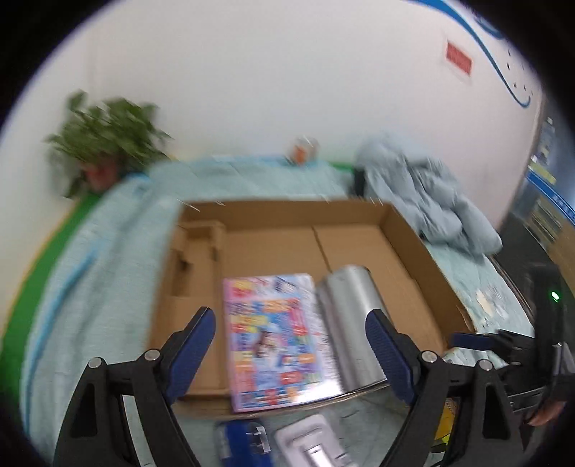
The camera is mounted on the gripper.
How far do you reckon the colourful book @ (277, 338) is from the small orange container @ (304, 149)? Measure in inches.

~26.6 in

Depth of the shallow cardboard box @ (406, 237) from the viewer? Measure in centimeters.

~40.8 cm

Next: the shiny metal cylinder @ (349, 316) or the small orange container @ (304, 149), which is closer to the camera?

The shiny metal cylinder

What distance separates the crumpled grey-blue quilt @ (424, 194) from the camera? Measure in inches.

~18.6 in

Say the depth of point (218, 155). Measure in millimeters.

~775 mm

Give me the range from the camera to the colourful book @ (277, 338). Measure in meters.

~0.250 m

